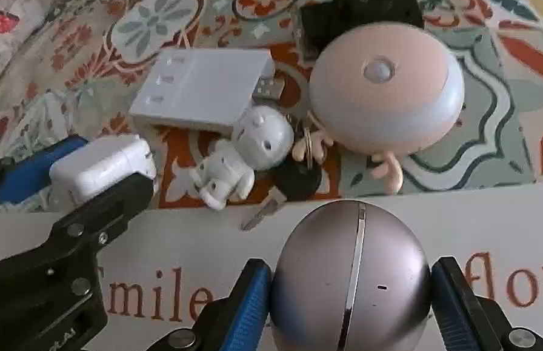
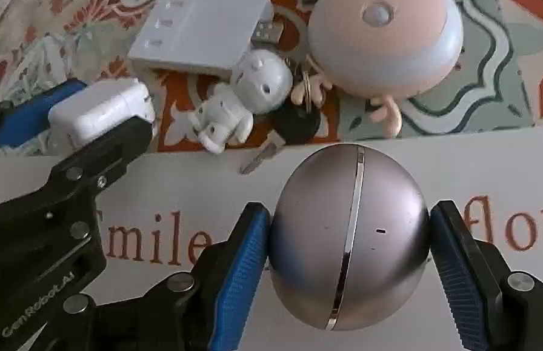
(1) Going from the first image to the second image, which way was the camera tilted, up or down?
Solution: down
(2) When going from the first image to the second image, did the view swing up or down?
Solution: down
